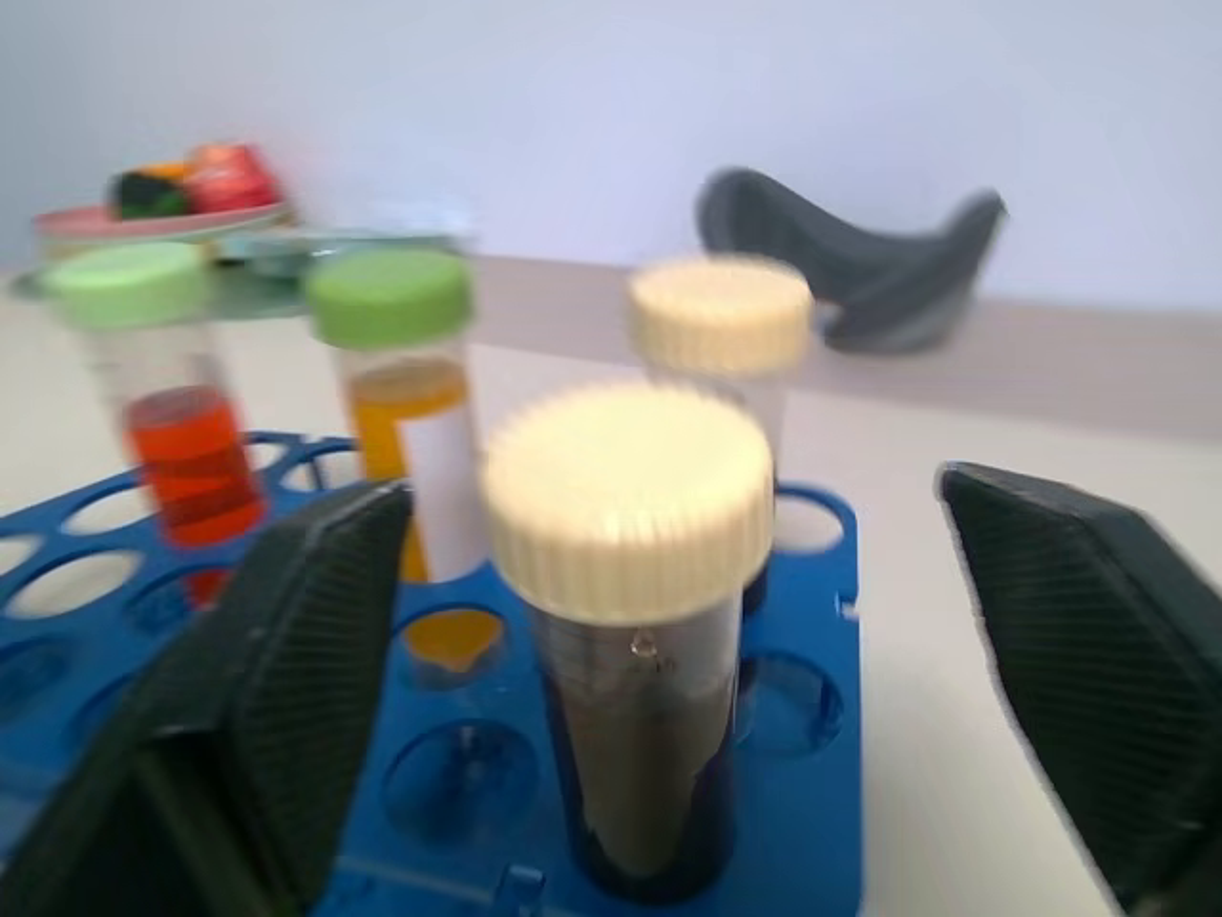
the blue rack distance from lens: 132 millimetres
the pale-yellow cap near <625, 488> aperture needed: 34 millimetres
the pale-yellow cap near <625, 488> depth from viewpoint: 87 millimetres
